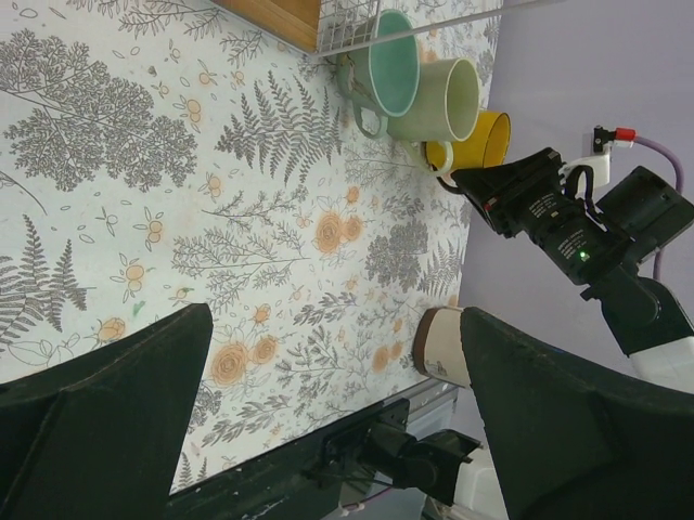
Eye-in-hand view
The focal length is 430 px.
- Advancing 20in: do the gripper fingertips pass the teal cup at column 384, row 65? Answer yes or no.
- yes
- Express, in the camera's frame, the shift needed to bring the teal cup at column 384, row 65 to the location of the yellow mug at column 483, row 151: left/right, up/down, forward/back.
- 5.1in right, 2.7in down, 3.1in forward
